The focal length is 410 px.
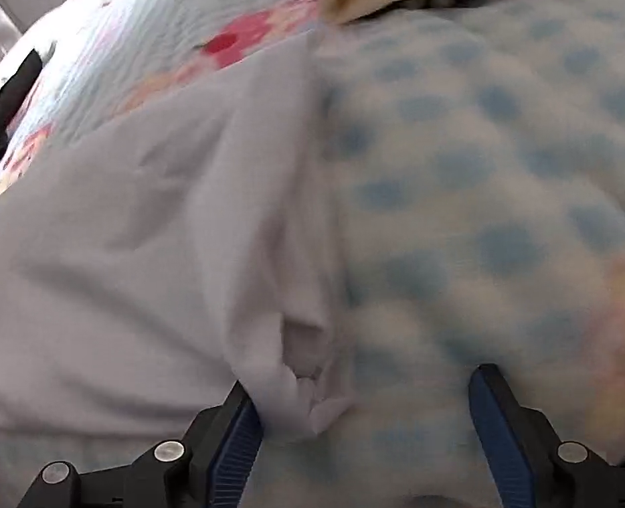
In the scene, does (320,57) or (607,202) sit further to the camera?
(320,57)

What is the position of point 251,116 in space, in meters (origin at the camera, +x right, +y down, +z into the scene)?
(-0.023, -0.050, 0.145)

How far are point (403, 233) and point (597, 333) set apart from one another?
0.066 m

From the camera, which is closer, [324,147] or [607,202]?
[607,202]

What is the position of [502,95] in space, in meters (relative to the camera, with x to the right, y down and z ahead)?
(0.067, -0.058, 0.129)

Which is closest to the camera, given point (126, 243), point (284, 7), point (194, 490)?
point (194, 490)

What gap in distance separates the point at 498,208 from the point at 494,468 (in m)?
0.074

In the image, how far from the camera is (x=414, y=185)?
0.129 m

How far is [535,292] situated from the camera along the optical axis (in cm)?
10.1

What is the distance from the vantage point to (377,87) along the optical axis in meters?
0.156

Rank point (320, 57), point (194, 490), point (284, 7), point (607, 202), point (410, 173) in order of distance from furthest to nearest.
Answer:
point (284, 7), point (320, 57), point (410, 173), point (607, 202), point (194, 490)

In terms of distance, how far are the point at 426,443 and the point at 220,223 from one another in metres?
0.089

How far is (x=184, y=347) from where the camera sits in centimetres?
13.3

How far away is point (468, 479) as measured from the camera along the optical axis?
95 millimetres

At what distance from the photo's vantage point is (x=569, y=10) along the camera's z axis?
140 mm

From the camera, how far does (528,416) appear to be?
0.077m

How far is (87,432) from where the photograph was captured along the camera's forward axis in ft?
0.445

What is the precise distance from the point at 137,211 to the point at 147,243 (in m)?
0.017

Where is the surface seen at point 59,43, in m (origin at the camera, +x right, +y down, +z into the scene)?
(-0.656, -0.524, 0.796)

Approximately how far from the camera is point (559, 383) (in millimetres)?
93

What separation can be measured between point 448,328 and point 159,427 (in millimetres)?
102

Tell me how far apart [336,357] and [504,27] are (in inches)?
6.56
